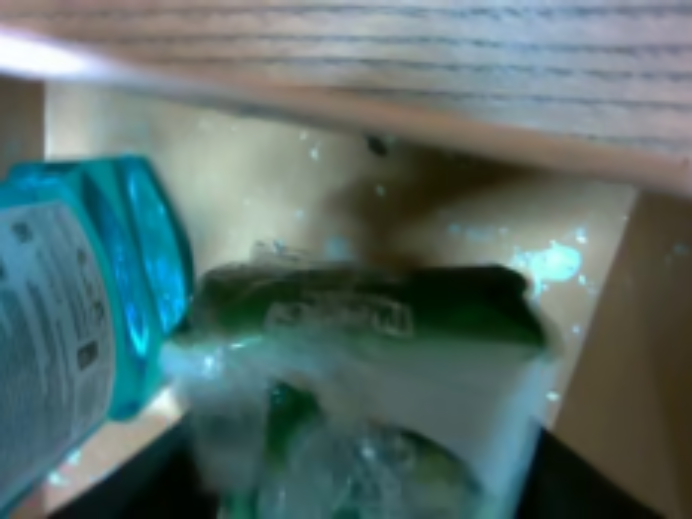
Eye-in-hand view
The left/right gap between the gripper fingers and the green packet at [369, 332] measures 0.003 m to the right.
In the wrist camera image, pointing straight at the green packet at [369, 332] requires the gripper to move up.
